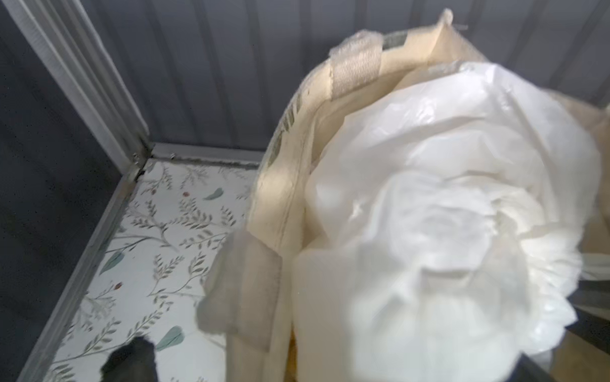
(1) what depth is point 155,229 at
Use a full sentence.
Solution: Point 155,229 has a depth from the camera of 0.435 meters.
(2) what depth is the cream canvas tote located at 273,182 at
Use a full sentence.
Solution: The cream canvas tote located at 273,182 has a depth from the camera of 0.166 meters.
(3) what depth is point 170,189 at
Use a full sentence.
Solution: Point 170,189 has a depth from the camera of 0.467 meters.
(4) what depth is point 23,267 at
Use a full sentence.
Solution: Point 23,267 has a depth from the camera of 0.387 meters.
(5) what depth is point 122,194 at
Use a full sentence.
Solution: Point 122,194 has a depth from the camera of 0.492 meters.
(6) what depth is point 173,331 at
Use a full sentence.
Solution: Point 173,331 has a depth from the camera of 0.371 meters.
